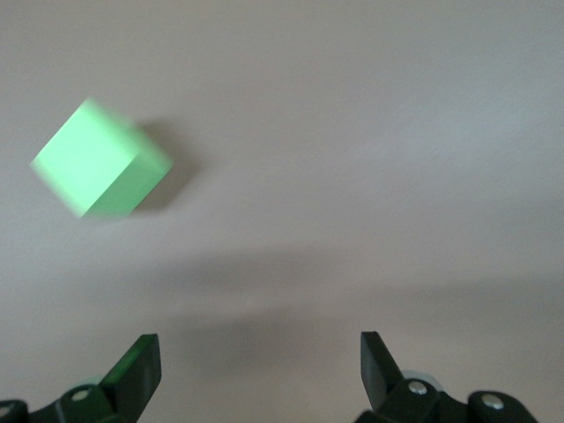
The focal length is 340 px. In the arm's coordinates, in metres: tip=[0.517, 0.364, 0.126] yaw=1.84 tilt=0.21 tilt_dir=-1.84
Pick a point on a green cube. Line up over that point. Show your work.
Green cube: pixel (100, 163)
Spot straight below the gripper: (297, 282)
Error right in the image ≈ -0.135 m
Error up in the image ≈ 0.097 m
Image right, in the arm's axes = (cos(yaw), sin(yaw)) = (cos(1.84), sin(1.84)) = (-0.266, 0.964)
Image up, in the arm's axes = (-sin(yaw), cos(yaw)) = (-0.964, -0.266)
Move = error right × image right + error up × image up = -0.135 × (-0.266, 0.964) + 0.097 × (-0.964, -0.266) = (-0.058, -0.156) m
New position = tip + move = (0.517, 0.364) + (-0.058, -0.156) = (0.459, 0.208) m
Length of the move = √((-0.058)² + (-0.156)²) = 0.166 m
Lined up before moving (within 0.02 m)? 0.166 ≥ 0.02, so no
